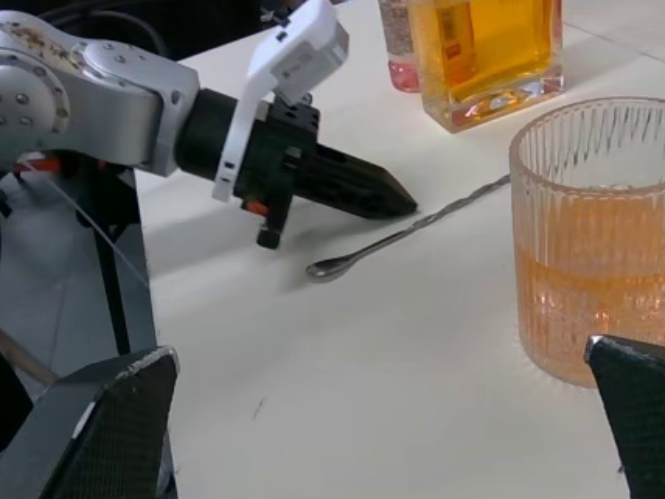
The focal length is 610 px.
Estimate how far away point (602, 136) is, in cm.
23.8
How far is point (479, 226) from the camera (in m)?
0.34
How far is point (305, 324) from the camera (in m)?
0.32
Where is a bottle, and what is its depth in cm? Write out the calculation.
Position in the image: (485, 11)
Endpoints: (415, 40), (559, 38)
Apparent span = sqrt((559 - 415)**2 + (40 - 38)**2) = 144 px
Real span ~ 9.6 cm
Distance from the camera = focal length * real span / apparent span = 610 * 9.6 / 144 = 40.7 cm
